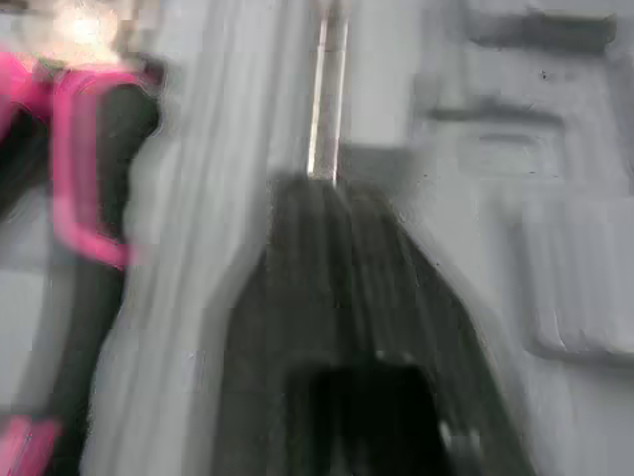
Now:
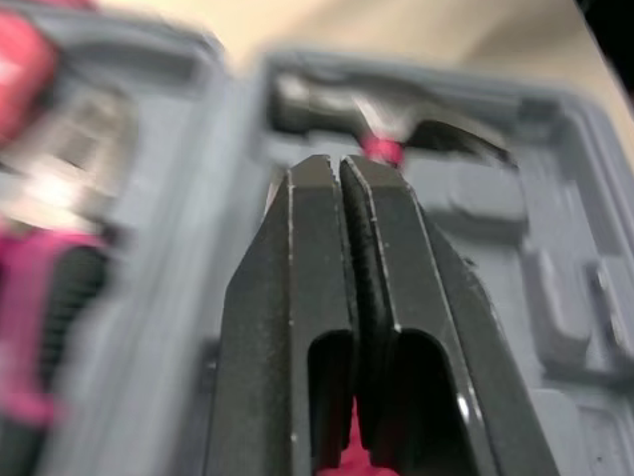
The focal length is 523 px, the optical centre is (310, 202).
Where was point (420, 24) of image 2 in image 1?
out of view
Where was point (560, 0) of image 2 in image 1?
out of view
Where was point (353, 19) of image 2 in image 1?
out of view
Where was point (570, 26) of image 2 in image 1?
out of view
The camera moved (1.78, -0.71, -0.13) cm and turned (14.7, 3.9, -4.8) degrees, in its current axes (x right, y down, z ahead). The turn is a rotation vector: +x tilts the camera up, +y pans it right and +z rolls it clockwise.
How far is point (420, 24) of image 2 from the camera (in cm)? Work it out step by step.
Same point in image 1: out of view, so can't triangulate
Depth by eye ≈ 26.0 cm
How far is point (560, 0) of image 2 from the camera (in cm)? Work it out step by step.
Same point in image 1: out of view, so can't triangulate
Depth by eye ≈ 29.0 cm
